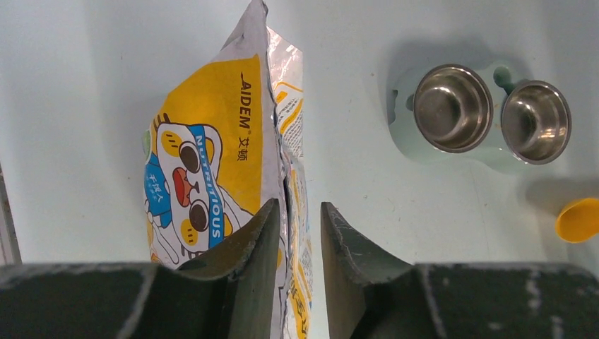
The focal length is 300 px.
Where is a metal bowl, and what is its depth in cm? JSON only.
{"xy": [535, 113], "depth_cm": 51.5}
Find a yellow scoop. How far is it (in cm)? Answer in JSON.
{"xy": [577, 222], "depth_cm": 52.7}
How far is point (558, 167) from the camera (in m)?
0.548
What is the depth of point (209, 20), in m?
0.436
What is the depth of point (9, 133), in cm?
38.6
